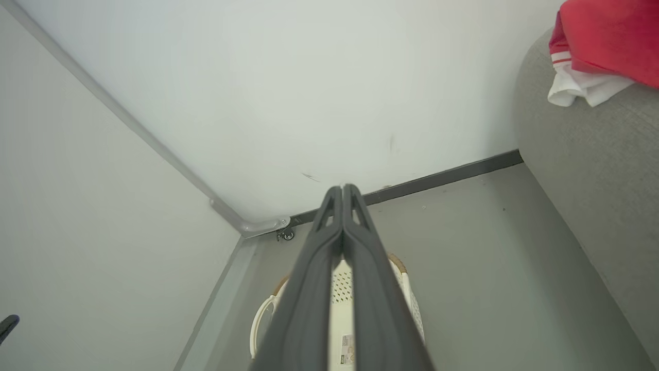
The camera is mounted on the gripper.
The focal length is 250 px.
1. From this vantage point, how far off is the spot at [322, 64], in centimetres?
51.5 centimetres
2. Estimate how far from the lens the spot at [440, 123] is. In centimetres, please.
56.2 centimetres
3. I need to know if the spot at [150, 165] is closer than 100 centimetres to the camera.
Yes
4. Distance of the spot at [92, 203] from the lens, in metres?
0.549 metres
